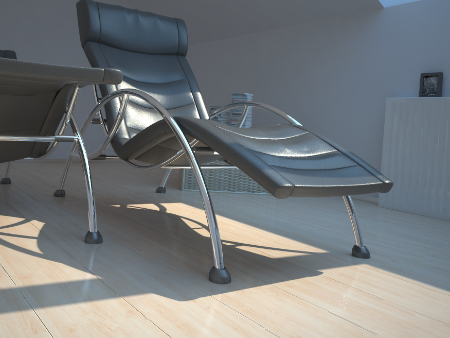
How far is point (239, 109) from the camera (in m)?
3.712
